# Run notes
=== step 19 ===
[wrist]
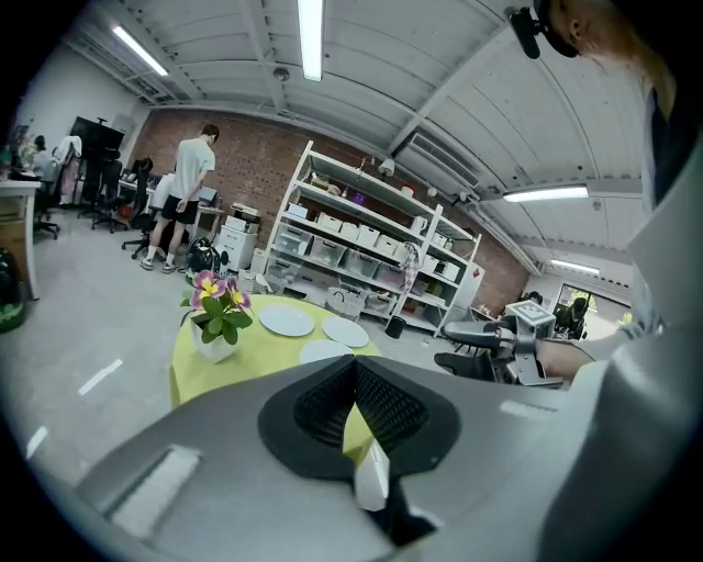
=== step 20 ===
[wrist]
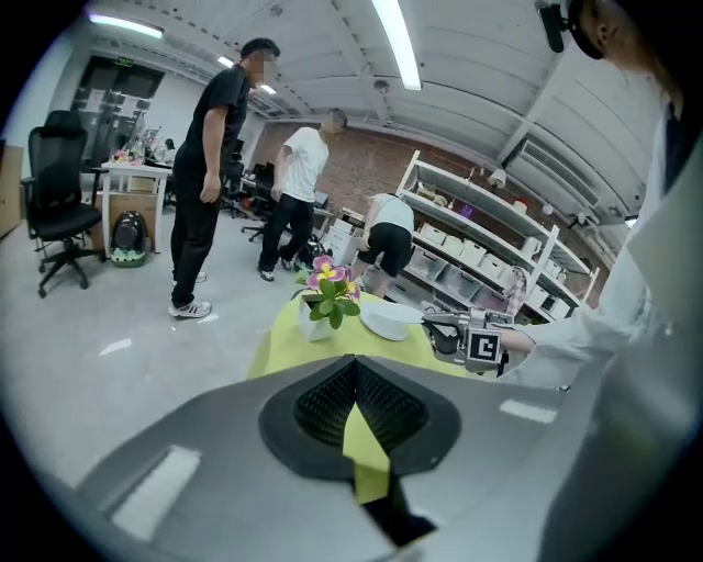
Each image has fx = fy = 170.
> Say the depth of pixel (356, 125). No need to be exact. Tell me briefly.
Looks like 2.4 m.
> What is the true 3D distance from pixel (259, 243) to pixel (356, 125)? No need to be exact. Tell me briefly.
Roughly 2.7 m.
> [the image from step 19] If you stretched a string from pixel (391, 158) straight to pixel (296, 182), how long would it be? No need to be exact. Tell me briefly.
Best guess: 1.7 m.
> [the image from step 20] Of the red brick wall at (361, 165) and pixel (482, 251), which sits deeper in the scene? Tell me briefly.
The red brick wall at (361, 165), I'd say.
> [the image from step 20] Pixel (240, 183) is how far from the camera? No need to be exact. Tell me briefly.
2.5 m from the camera.
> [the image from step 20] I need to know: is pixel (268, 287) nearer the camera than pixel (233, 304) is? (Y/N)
N
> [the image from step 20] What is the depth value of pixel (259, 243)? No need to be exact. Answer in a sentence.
That's 2.2 m.
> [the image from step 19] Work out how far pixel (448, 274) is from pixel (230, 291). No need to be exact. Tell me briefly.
approx 2.8 m
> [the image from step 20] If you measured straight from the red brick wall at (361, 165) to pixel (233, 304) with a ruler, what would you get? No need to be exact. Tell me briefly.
Around 2.8 m.
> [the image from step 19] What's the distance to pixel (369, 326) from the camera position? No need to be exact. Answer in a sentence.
Pixel (369, 326) sits about 2.2 m away.
